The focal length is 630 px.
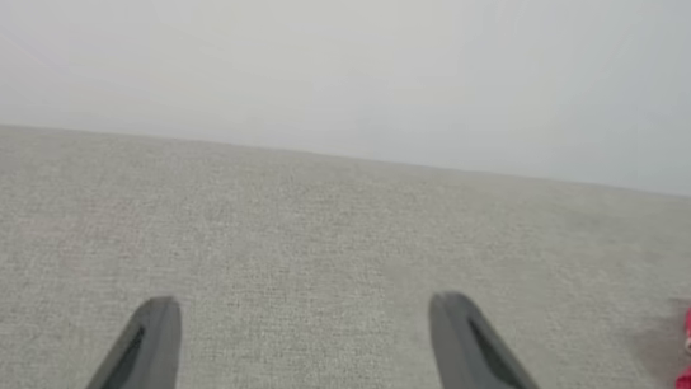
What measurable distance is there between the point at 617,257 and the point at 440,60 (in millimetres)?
310

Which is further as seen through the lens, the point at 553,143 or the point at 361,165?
the point at 553,143

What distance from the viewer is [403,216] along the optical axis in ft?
1.29

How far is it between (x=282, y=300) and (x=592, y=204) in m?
0.27

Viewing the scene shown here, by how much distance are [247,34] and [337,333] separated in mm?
388

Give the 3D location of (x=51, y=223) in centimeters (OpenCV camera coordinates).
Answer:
(-16.1, 1.5, 33.3)

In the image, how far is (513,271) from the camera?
351 mm

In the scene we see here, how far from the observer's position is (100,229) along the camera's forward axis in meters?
0.33

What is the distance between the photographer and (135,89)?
1.981ft

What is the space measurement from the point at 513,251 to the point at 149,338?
31.3 cm

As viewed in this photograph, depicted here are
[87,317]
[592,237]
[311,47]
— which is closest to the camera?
[87,317]

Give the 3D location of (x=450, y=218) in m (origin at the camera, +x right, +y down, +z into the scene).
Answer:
(0.065, 0.014, 0.400)

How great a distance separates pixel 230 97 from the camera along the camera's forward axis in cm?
62.1

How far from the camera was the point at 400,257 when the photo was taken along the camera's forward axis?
13.60 inches

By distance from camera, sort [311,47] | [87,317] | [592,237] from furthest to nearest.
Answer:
[311,47]
[592,237]
[87,317]

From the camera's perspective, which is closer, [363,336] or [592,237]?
[363,336]

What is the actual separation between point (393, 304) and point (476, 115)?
0.40 metres

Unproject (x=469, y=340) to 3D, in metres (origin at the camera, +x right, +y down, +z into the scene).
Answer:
(0.018, 0.021, 0.093)

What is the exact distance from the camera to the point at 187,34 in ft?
1.92

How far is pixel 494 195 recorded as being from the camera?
44.8cm

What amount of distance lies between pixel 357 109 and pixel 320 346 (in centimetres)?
40.0

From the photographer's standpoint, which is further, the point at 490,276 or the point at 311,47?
the point at 311,47

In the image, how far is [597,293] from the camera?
346 millimetres
